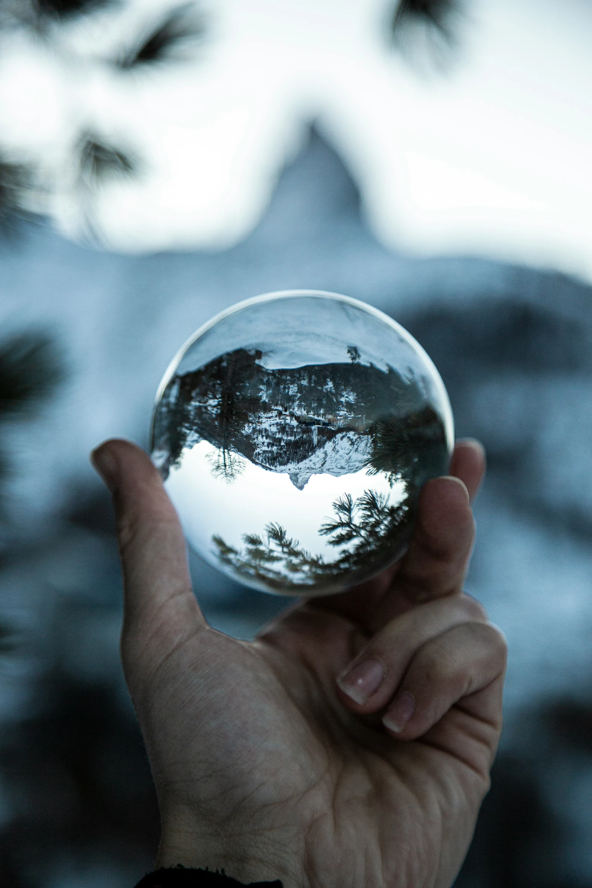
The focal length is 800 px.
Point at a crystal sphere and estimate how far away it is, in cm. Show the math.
Location: (301, 440)
Edge pixels: (269, 591), (333, 293)
Size in pixels = √((333 - 269)² + (591 - 293)²) = 305 px
Actual size ≈ 8.0 cm
Distance from the camera = focal length × actual size / size in pixels = 800 × 8.0 / 305 = 21.0 cm
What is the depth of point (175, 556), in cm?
23.8
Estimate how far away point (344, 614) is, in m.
0.284
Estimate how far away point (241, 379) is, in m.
0.206
